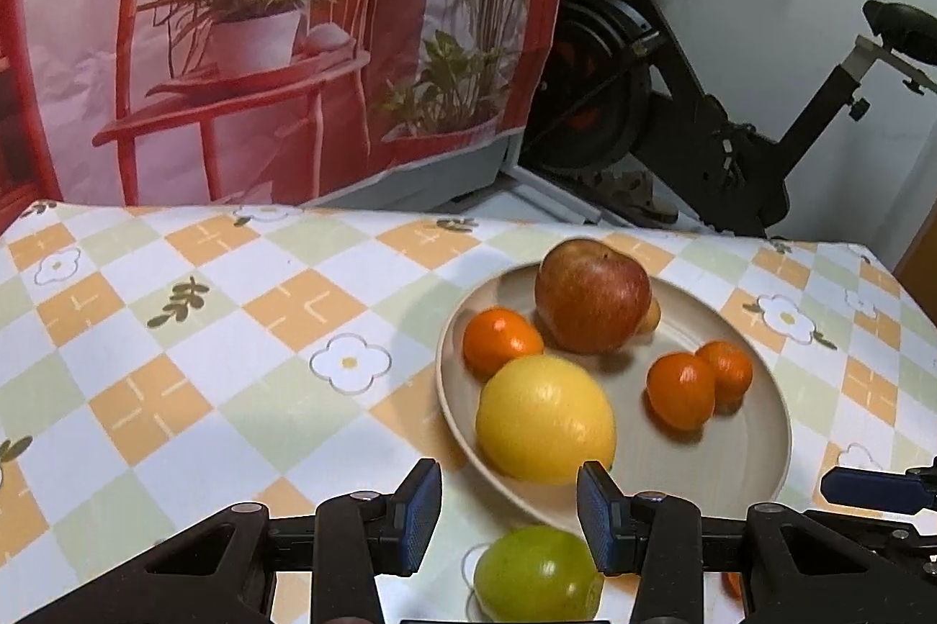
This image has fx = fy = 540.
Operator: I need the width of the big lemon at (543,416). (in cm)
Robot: About 5.9 cm
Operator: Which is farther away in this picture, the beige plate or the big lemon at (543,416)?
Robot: The beige plate
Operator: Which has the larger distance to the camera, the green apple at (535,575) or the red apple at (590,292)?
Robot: The red apple
